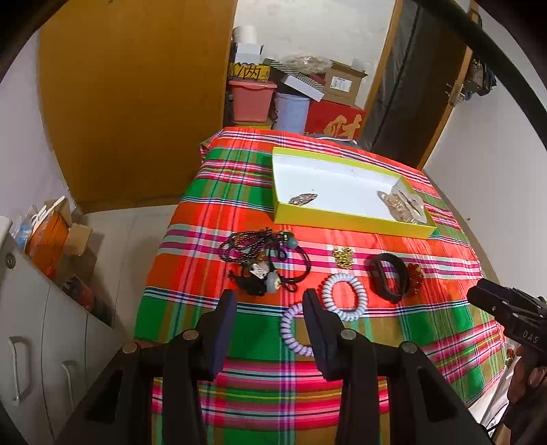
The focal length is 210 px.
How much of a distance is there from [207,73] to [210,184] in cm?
52.1

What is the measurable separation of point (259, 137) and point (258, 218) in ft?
0.821

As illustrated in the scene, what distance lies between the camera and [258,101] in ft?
2.677

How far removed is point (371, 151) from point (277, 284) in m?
2.076

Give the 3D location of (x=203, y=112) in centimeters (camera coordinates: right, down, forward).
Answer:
(-23.7, -44.5, 61.6)

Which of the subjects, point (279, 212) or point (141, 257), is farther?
point (141, 257)

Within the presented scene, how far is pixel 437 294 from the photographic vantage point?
22.6 centimetres

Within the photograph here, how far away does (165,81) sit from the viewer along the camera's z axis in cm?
47.9

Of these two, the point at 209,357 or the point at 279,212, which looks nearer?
the point at 209,357

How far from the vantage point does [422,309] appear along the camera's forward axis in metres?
0.208

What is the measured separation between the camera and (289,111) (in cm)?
92.5

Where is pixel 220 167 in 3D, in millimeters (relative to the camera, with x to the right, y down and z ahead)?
(-83, -115, 323)

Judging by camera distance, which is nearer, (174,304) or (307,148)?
(174,304)

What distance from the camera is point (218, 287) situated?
195 mm

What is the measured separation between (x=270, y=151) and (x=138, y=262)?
26.53 inches

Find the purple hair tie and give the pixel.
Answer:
(294, 329)

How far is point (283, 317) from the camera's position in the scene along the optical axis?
0.182m

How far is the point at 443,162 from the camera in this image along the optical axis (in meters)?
1.396
